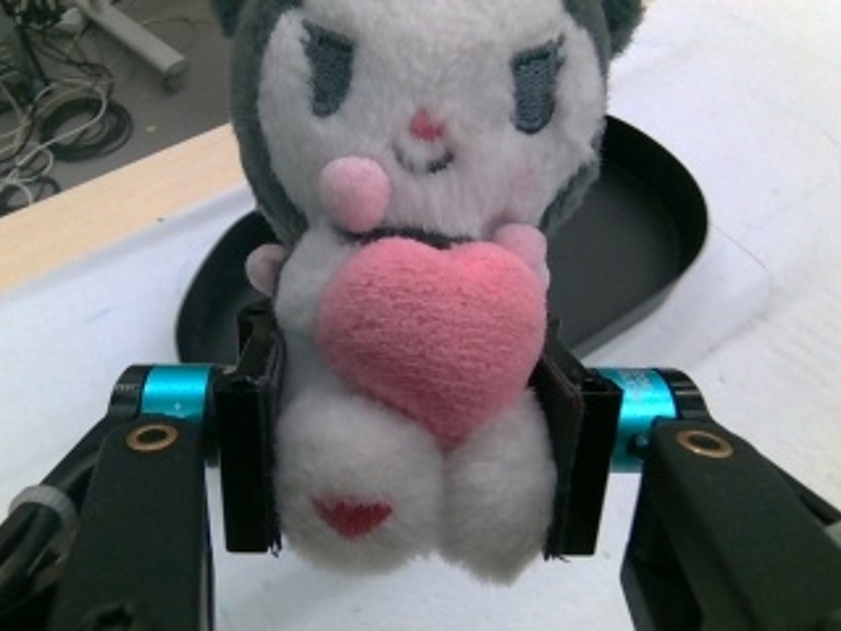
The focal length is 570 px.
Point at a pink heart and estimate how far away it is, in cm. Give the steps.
Pixel: (432, 316)
Opposite edges: (347, 261), (526, 382)
Size in pixels = √((526 - 347)² + (382 - 261)²) = 216 px
True size ≈ 2.3 cm
Depth = focal length × true size / size in pixels = 570 × 2.3 / 216 = 6.1 cm
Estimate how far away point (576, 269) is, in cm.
31.8
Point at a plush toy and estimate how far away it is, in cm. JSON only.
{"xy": [419, 106], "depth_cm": 6.2}
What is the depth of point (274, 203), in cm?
7.7
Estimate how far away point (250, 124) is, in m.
0.073
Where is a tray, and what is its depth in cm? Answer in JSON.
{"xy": [629, 243], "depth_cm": 32.7}
